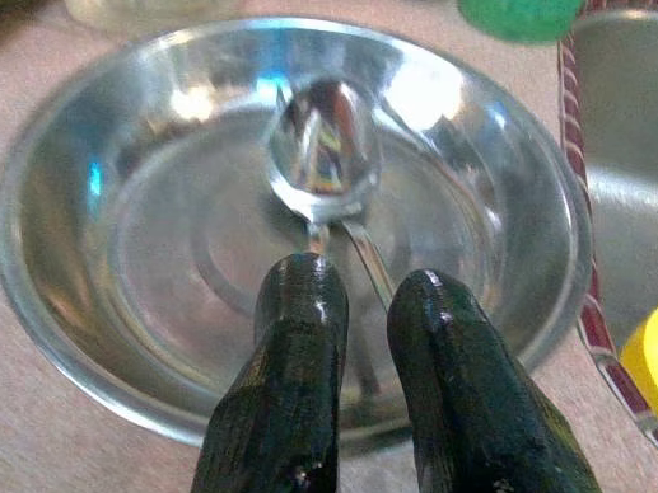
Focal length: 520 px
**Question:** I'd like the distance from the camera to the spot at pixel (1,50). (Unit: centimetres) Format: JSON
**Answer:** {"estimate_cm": 22.2}

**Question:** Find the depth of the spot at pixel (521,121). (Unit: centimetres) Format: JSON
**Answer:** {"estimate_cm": 17.6}

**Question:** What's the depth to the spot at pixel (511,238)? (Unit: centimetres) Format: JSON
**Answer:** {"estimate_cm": 16.9}

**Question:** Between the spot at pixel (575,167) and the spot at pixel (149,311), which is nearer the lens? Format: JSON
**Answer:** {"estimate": "spot at pixel (149,311)"}

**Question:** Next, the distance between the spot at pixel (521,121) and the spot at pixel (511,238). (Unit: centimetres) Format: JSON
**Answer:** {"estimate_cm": 4.1}

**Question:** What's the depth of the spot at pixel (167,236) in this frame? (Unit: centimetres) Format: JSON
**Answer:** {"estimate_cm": 16.8}

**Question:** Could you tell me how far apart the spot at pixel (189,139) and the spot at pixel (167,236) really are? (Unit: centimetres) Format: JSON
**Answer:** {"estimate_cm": 4.3}

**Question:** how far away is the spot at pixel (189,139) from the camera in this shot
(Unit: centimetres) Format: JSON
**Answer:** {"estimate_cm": 19.0}

